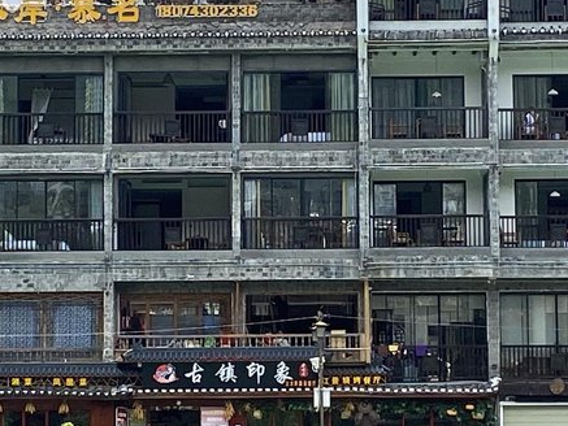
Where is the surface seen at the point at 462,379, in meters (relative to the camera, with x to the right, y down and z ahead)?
(5.16, 4.84, 53.99)

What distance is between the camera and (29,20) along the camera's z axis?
5506 centimetres

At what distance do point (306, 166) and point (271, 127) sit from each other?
163cm

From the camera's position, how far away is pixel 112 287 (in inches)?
2135

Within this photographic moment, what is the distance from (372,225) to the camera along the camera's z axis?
54.7 m

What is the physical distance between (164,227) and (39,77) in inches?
231

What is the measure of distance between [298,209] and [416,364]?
5.86 meters

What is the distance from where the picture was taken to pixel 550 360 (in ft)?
178

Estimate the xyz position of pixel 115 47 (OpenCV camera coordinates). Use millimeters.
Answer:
(-4962, -4865, 54804)

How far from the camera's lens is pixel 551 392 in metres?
53.2

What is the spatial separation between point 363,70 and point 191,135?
5459 millimetres

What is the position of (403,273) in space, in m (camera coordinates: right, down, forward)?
(3.47, 1.75, 54.08)

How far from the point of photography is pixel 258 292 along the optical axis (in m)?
55.0

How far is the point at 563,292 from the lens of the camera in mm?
54966

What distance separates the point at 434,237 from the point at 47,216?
1146 cm

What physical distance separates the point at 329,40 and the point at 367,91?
1.88m

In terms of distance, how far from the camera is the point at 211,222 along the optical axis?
54954 mm

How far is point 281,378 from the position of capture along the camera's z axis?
5102cm
